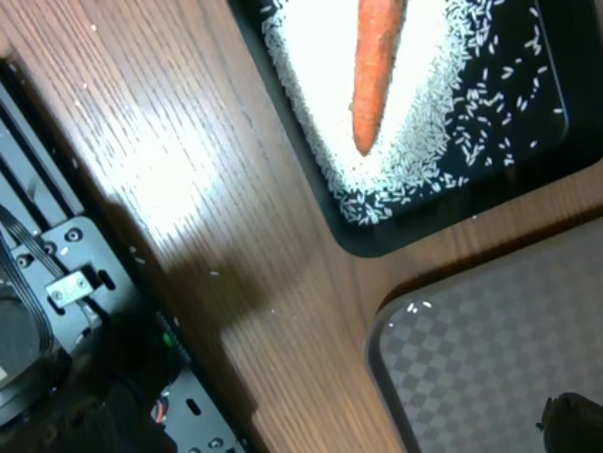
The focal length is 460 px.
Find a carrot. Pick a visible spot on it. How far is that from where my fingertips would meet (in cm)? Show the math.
Where the fingertips would meet: at (321, 420), depth ≈ 9.5 cm
Carrot: at (377, 49), depth ≈ 27.1 cm
Forward = object depth − fingertip depth = 27.1 − 9.5 = 17.6 cm
Right of the fingertips ≈ 3.1 cm
Down from the fingertips ≈ -15.6 cm
Total distance = √(forward² + right² + down²) = √(17.6² + 3.1² + (-15.6)²) = 23.7 cm
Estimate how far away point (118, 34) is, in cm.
28.5
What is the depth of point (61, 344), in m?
0.292
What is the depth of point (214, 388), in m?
0.350
